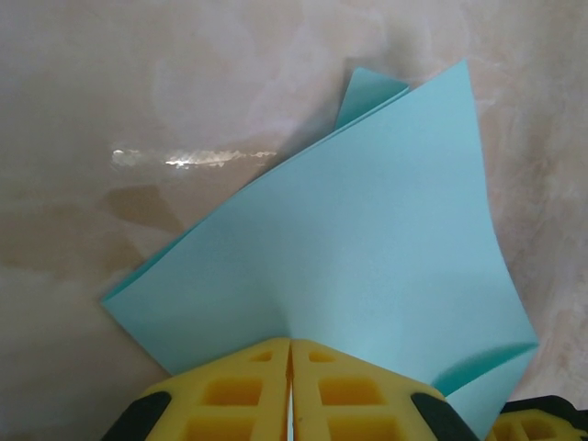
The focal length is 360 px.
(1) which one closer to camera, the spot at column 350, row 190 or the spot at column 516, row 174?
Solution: The spot at column 350, row 190.
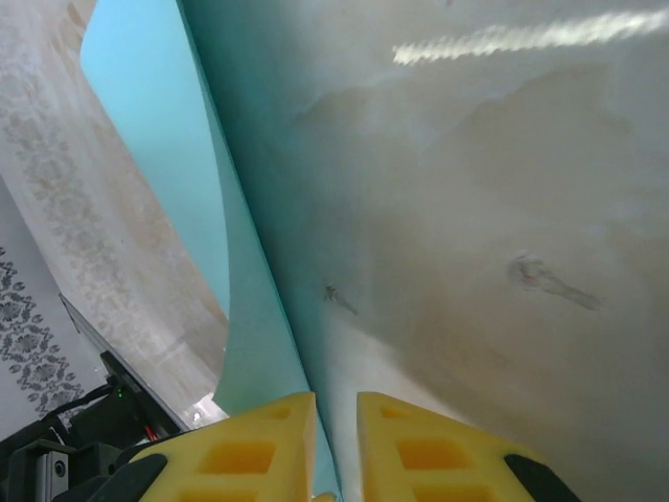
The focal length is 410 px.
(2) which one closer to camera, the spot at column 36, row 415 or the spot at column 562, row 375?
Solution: The spot at column 562, row 375.
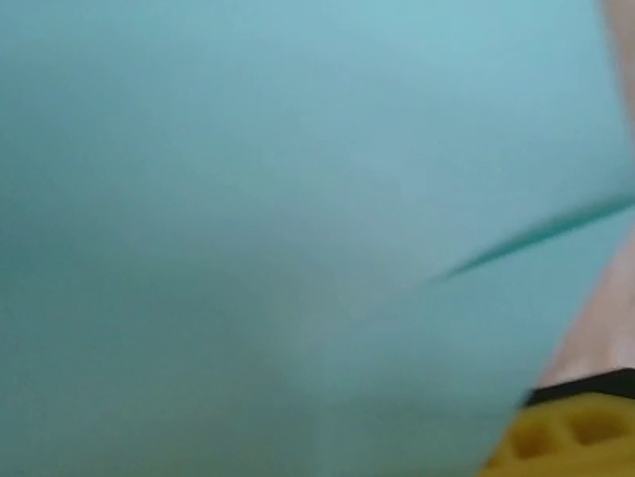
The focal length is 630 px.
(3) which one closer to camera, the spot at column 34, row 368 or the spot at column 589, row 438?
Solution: The spot at column 34, row 368.
